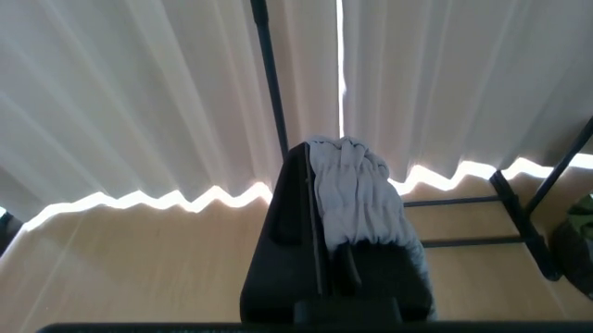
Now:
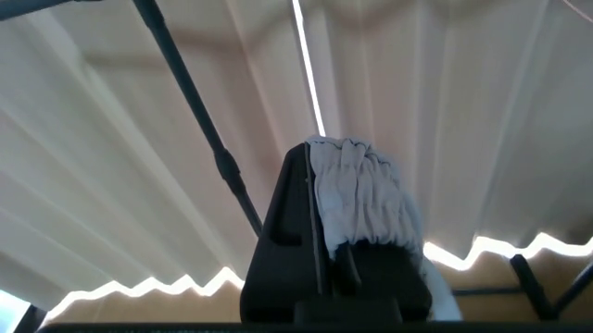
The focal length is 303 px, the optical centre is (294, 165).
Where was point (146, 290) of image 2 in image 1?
[132, 204]
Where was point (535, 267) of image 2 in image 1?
[512, 182]
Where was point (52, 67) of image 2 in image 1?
out of view
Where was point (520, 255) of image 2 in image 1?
[500, 176]
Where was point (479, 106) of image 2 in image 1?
out of view
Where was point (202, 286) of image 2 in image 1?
[190, 201]
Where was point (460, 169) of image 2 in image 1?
[460, 64]
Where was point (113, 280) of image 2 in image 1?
[99, 191]
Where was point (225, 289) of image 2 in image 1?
[214, 207]
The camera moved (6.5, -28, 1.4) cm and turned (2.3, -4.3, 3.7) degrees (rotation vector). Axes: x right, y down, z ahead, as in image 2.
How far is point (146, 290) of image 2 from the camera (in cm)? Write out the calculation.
In image 1: (132, 204)
Lens distortion: small
Corrected for the turn = (132, 204) rotated by (-2.3, 4.3, -3.7) degrees = (162, 224)
Parallax in y = 224 - 290 = -66 px
Pixels from centre = 224 - 165 = 59 px
Depth = (focal length × move down - pixels from centre × move ahead) / parallax = (303 × (-28) - 59 × 1.4) / (-66) = (-8484 - 82.6) / (-66) = -8566.6 / (-66) = 129.8 cm
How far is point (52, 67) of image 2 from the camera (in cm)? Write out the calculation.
In image 1: out of view, so can't triangulate
Estimated depth ≈ 59.3 cm
